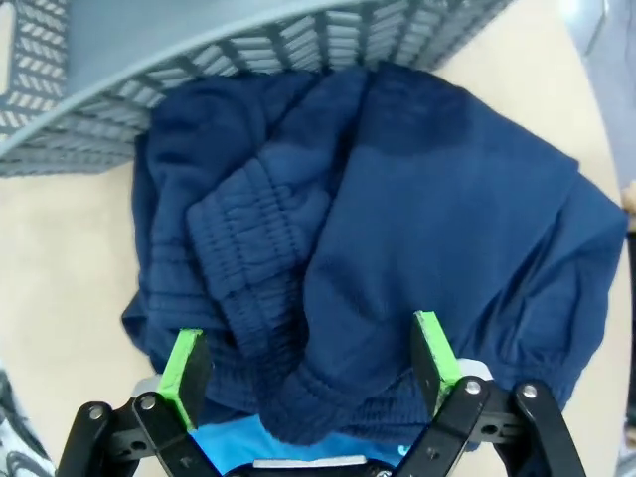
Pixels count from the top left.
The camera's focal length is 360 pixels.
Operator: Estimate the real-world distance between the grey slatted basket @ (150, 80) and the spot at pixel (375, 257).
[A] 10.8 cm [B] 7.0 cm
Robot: [A]
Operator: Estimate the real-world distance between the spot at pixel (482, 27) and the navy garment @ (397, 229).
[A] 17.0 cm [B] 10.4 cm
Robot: [B]
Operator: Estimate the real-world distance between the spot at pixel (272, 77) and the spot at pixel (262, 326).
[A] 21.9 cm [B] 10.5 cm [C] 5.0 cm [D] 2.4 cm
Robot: [B]
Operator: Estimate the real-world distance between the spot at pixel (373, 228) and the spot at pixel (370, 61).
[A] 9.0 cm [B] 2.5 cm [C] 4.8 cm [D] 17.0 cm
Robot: [A]
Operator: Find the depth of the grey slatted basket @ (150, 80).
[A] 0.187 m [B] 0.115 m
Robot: [B]
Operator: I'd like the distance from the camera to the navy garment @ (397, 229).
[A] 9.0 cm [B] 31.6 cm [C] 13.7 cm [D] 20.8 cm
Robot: [C]
